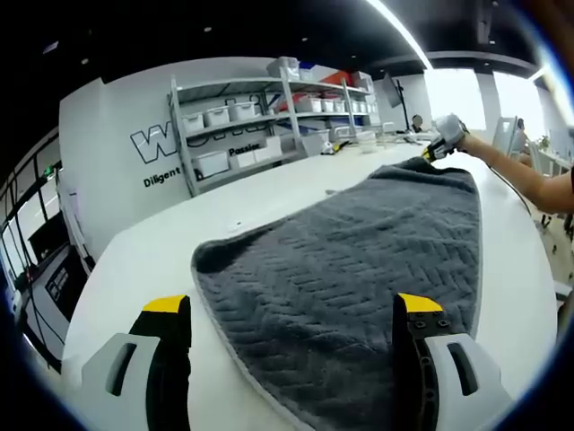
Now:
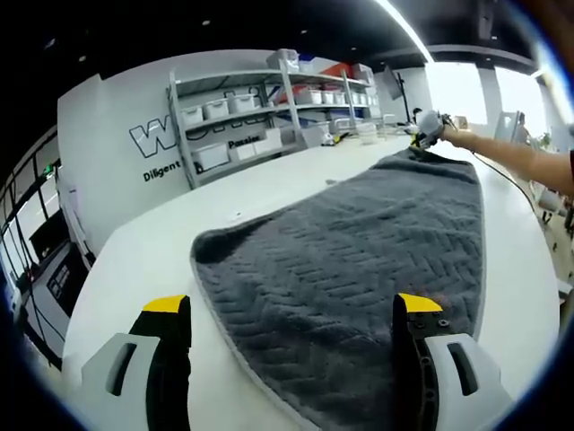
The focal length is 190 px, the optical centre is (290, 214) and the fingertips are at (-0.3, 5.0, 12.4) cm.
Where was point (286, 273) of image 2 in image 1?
[285, 283]
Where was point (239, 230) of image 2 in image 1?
[240, 240]
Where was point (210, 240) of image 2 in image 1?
[210, 250]
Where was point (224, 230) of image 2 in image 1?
[224, 240]
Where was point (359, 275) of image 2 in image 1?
[356, 285]
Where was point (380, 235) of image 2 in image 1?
[378, 246]
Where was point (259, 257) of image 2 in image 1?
[259, 267]
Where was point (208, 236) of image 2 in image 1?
[209, 246]
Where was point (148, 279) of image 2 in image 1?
[149, 286]
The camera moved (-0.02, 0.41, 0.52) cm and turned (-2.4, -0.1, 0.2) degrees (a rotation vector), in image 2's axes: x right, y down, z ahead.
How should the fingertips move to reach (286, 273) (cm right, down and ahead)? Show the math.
Match in image 1: (285, 283)
Lens distortion: small
Corrected for the turn = (285, 283) rotated by (2.4, 0.1, -0.2) degrees = (286, 274)
Parallax in y = 274 - 273 = 1 px, too small to triangulate
Depth by eye: about 20.2 cm
Right of the camera = (x - centre x) * depth / focal length = (286 - 290) * 20.2 / 190 = -0.4 cm
Down from the camera = (y - centre y) * depth / focal length = (273 - 214) * 20.2 / 190 = 6.3 cm
Offset = (right, down, depth) - fingertips = (-0.4, 6.3, 20.2) - (-0.3, 5.0, 12.4) = (-0.1, 1.3, 7.8) cm
Between the fingers? no
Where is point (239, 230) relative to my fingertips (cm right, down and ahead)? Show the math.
Match in image 1: (240, 240)
Lens distortion: small
Corrected for the turn = (240, 240) rotated by (2.4, 0.1, -0.2) degrees = (241, 232)
Parallax in x = 241 - 239 = 2 px, too small to triangulate
Depth by eye: about 28.3 cm
Right of the camera = (x - centre x) * depth / focal length = (239 - 290) * 28.3 / 190 = -7.6 cm
Down from the camera = (y - centre y) * depth / focal length = (230 - 214) * 28.3 / 190 = 2.4 cm
Offset = (right, down, depth) - fingertips = (-7.6, 2.4, 28.3) - (-0.3, 5.0, 12.4) = (-7.3, -2.6, 15.9) cm
Between the fingers? no
